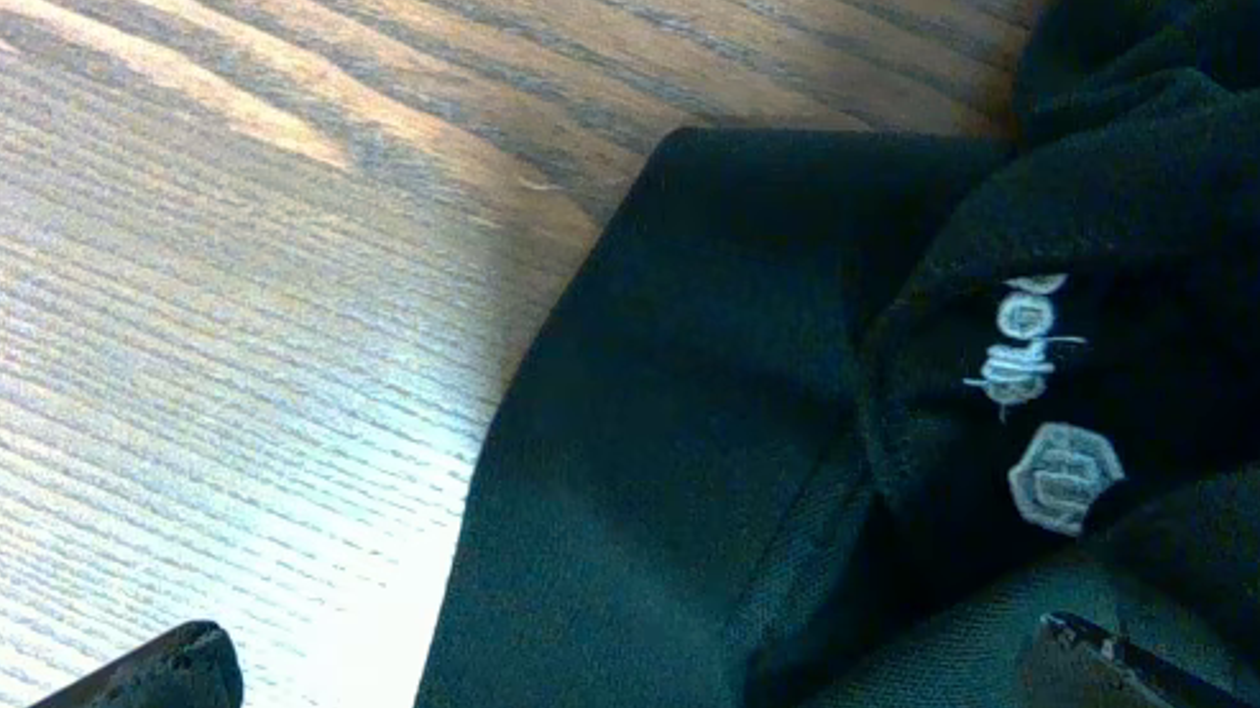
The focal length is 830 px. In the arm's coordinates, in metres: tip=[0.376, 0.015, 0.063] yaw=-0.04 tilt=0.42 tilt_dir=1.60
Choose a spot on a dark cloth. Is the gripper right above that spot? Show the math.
Dark cloth: at (757, 581)
Going straight down, the gripper lands at: (634, 535)
Error right in the picture ≈ 0.022 m
Error up in the picture ≈ -0.007 m
Picture right, in the arm's axes = (cos(yaw), sin(yaw)) = (cos(-0.04), sin(-0.04)) = (0.999, -0.040)
Picture up, in the arm's axes = (-sin(yaw), cos(yaw)) = (0.040, 0.999)
Move = error right × picture right + error up × picture up = 0.022 × (0.999, -0.040) + (-0.007) × (0.040, 0.999) = (0.022, -0.008) m
Target = tip + move = (0.376, 0.015) + (0.022, -0.008) = (0.398, 0.007) m
Distance to move = √(0.022² + (-0.008)²) = 0.023 m
Lined up (within 0.02 m)? 0.023 ≥ 0.02, so no
